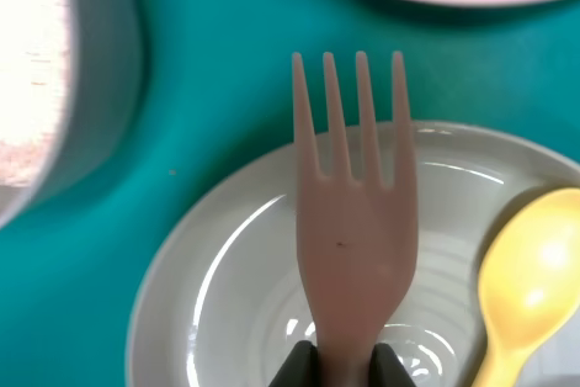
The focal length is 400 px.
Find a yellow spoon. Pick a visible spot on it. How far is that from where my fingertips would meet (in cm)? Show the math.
Where the fingertips would meet: pixel (341, 365), depth ≈ 9.5 cm
Yellow spoon: pixel (544, 250), depth ≈ 12.7 cm
Ahead = object depth - fingertip depth = 12.7 - 9.5 = 3.2 cm
Right of the fingertips ≈ 6.5 cm
Down from the fingertips ≈ -2.5 cm
Straight-line distance = sqrt(ahead^2 + right^2 + down^2) = sqrt(3.2^2 + 6.5^2 + (-2.5)^2) = 7.7 cm
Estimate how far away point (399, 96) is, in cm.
12.7
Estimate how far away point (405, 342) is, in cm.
14.8
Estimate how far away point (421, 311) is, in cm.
14.4
